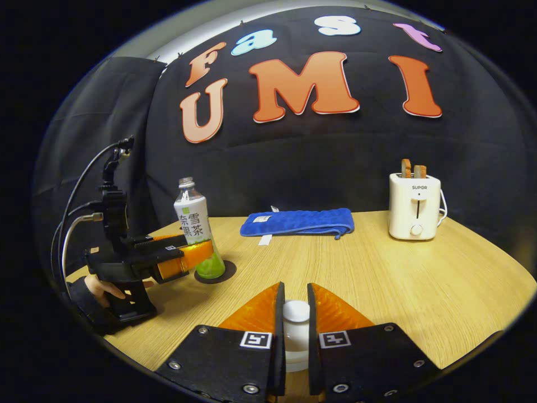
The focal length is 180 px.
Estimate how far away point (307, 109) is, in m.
0.54
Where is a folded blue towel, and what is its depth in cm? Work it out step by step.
Position in the image: (298, 223)
Endpoints: (240, 228), (354, 222)
Size in pixels = sqrt((354 - 240)^2 + (228 - 222)^2) = 114 px
Real size ≈ 36.2 cm
Depth = focal length * real size / size in pixels = 180 * 36.2 / 114 = 57.2 cm
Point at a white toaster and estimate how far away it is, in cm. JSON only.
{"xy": [415, 206], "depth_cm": 34.0}
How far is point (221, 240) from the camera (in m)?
0.50
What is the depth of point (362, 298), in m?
0.22
